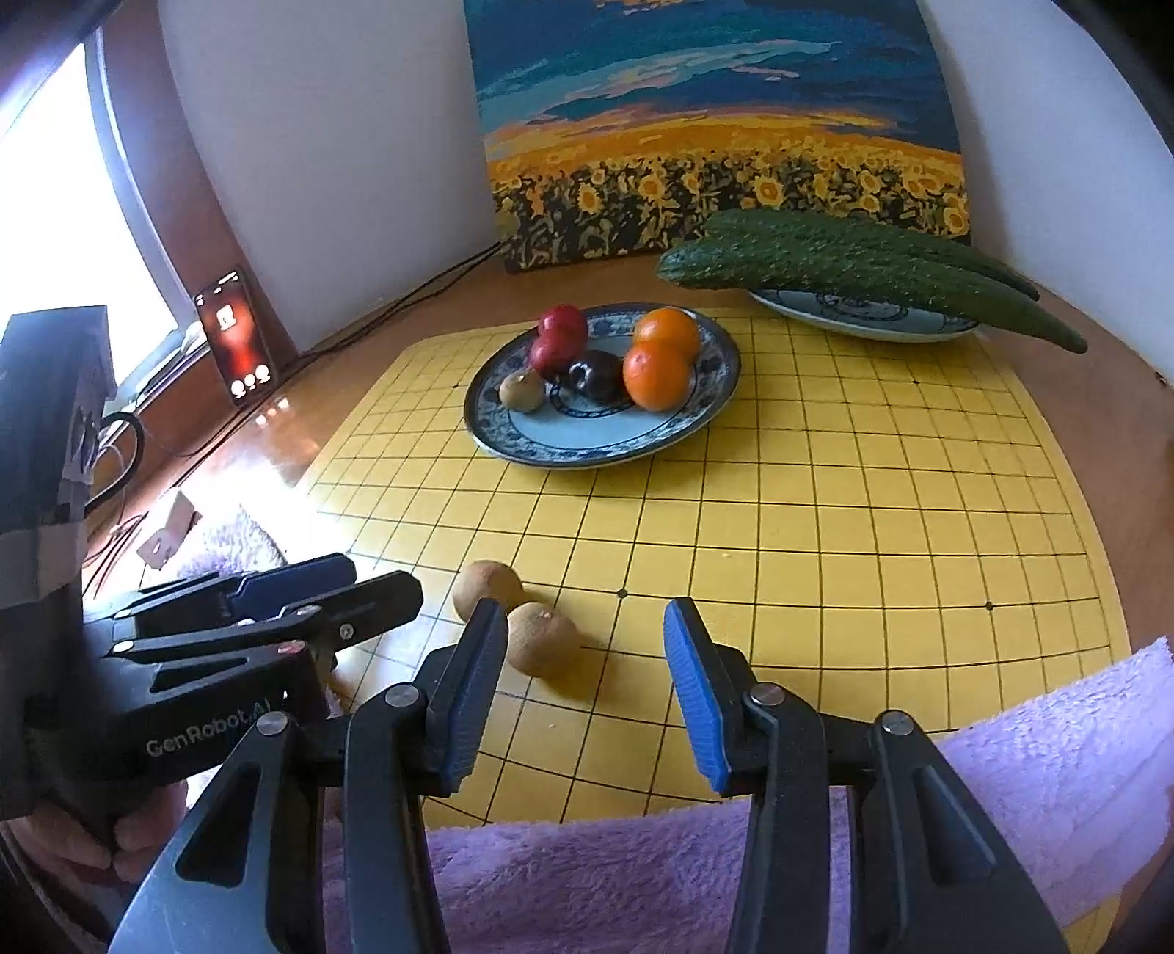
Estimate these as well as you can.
Q: A time-of-flight sensor at the camera times light round trips. Which gives the longer round trip: the orange seen at [658, 372] or the sunflower painting seen at [629, 120]?
[A] the sunflower painting [B] the orange
A: A
Q: To set a cup at the far right of the pair in the image, next to which object should it go, the sunflower painting seen at [629, 120] or the phone seen at [242, 356]?
[A] the phone [B] the sunflower painting
A: B
Q: As the camera sees it, on which side, right or left, is the phone seen at [242, 356] free to be touched without a sideways swipe also catching the orange seen at [658, 372]?
[A] left [B] right
A: A
